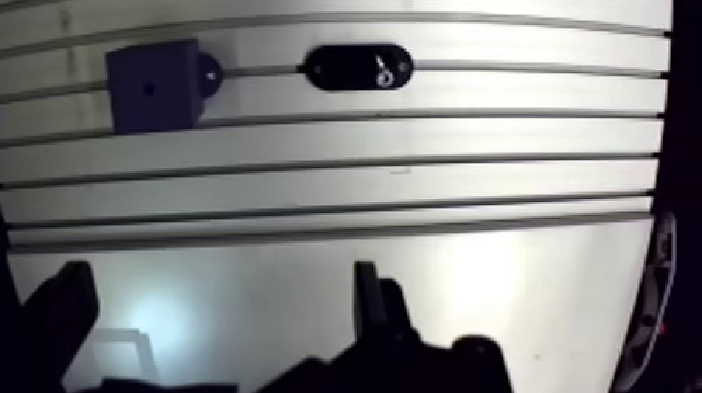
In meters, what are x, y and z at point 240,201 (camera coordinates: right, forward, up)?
(-0.116, 0.559, -0.005)

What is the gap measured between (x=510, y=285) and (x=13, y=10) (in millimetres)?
640

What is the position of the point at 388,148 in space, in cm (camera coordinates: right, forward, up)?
(3.8, 55.6, 5.0)

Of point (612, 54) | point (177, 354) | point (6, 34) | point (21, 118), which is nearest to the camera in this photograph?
point (6, 34)

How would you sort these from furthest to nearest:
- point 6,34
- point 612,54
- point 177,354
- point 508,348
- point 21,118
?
point 508,348 > point 177,354 > point 612,54 > point 21,118 > point 6,34

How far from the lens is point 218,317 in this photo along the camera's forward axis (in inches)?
23.34

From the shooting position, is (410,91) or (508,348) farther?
(508,348)

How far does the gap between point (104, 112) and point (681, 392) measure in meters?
2.550

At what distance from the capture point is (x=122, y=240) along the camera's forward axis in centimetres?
56.0

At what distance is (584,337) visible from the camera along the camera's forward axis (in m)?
0.658

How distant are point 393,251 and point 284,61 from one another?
9.27 inches

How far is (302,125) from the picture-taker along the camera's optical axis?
538 millimetres

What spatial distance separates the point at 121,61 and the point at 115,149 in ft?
0.416

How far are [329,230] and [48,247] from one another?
32.5 centimetres

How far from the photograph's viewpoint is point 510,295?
2.039 ft

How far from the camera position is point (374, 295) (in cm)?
14.3

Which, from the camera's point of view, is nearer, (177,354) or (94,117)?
(94,117)

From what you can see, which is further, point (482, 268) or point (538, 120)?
point (482, 268)

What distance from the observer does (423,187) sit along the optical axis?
57.4 cm

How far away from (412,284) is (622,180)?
29.0cm

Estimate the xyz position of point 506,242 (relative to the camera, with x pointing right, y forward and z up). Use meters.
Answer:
(0.177, 0.596, -0.051)

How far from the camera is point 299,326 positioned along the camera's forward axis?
0.603 m

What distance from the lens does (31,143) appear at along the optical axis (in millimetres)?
511
